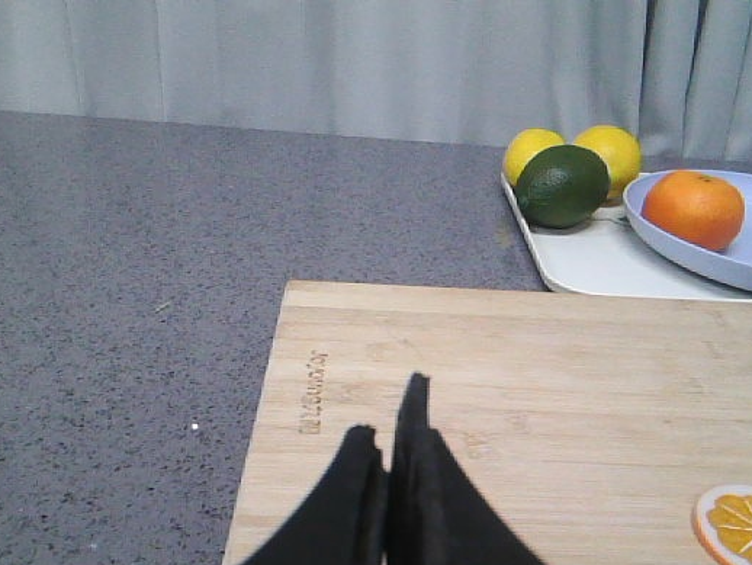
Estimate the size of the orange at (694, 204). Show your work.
Physical size ≈ 7.1 cm
Edges: (653, 187), (741, 225)
Apparent size = sqrt((741 - 653)^2 + (225 - 187)^2) = 96 px
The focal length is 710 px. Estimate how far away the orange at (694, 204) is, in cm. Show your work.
Depth = focal length * physical size / apparent size = 710 * 7.1 / 96 = 52.5 cm
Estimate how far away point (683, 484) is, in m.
0.32
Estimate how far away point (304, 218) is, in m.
0.60
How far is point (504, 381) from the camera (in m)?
0.38
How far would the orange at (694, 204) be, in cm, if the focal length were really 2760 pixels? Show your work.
Depth = focal length * physical size / apparent size = 2760 * 7.1 / 96 = 204.1 cm
